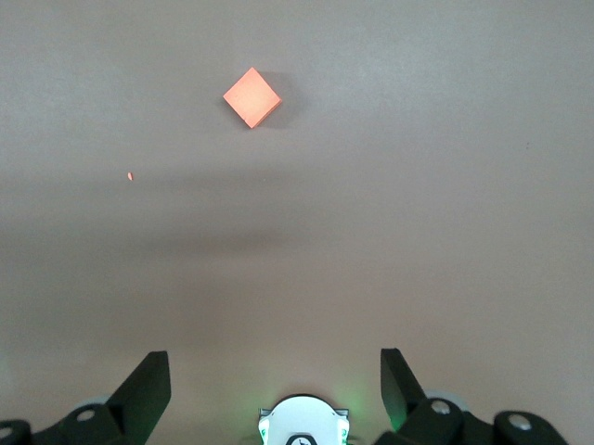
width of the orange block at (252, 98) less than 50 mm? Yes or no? No
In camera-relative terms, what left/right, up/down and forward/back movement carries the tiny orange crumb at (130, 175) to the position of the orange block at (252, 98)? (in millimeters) Right 228 mm / up 99 mm / back 101 mm
